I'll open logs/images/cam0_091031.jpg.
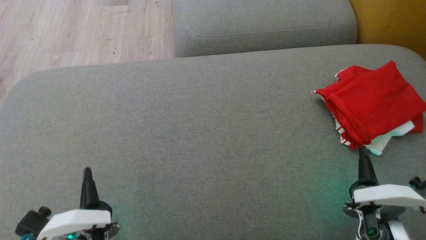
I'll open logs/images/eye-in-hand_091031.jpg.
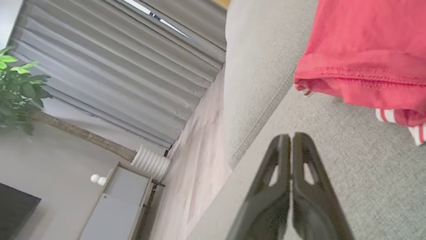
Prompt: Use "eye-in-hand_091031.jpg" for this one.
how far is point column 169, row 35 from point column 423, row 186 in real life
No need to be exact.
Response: Around 3.8 m.

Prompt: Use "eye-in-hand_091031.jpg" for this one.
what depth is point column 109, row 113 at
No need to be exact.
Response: Around 4.3 m.

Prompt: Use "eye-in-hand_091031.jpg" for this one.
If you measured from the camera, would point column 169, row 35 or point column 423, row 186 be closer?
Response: Point column 423, row 186.

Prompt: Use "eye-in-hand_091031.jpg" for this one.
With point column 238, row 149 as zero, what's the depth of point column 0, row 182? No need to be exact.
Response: Around 2.2 m.

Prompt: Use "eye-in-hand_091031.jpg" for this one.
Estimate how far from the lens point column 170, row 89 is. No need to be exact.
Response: Around 4.1 m.

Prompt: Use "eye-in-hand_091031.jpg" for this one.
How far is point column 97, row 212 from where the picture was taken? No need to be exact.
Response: Around 2.7 m.

